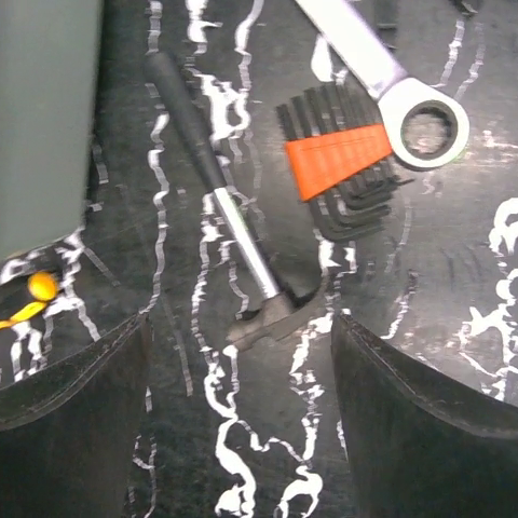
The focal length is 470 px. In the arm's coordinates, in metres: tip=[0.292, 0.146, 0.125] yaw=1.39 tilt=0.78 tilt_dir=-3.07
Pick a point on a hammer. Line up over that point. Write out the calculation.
Hammer: pixel (281, 317)
Going straight down, the gripper lands at: (288, 272)
Gap right in the image ≈ -0.001 m
Gap up in the image ≈ -0.022 m
Image right, in the arm's axes = (cos(yaw), sin(yaw)) = (cos(1.39), sin(1.39)) = (0.180, 0.984)
Image up, in the arm's axes = (-sin(yaw), cos(yaw)) = (-0.984, 0.180)
Move = gap right × image right + gap up × image up = -0.001 × (0.180, 0.984) + (-0.022) × (-0.984, 0.180) = (0.021, -0.005) m
Target = tip + move = (0.292, 0.146) + (0.021, -0.005) = (0.313, 0.141) m
Distance to move = √(0.021² + (-0.005)²) = 0.022 m
Lined up before moving (within 0.02 m)? 0.022 ≥ 0.02, so no
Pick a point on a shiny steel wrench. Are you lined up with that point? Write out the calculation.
Shiny steel wrench: pixel (405, 97)
Going straight down, the gripper lands at: (288, 272)
Gap right in the image ≈ 0.058 m
Gap up in the image ≈ 0.088 m
Image right, in the arm's axes = (cos(yaw), sin(yaw)) = (cos(1.39), sin(1.39)) = (0.180, 0.984)
Image up, in the arm's axes = (-sin(yaw), cos(yaw)) = (-0.984, 0.180)
Move = gap right × image right + gap up × image up = 0.058 × (0.180, 0.984) + 0.088 × (-0.984, 0.180) = (-0.076, 0.073) m
Target = tip + move = (0.292, 0.146) + (-0.076, 0.073) = (0.216, 0.219) m
Distance to move = √((-0.076)² + 0.073²) = 0.105 m
Lined up (within 0.02 m)? 0.105 ≥ 0.02, so no
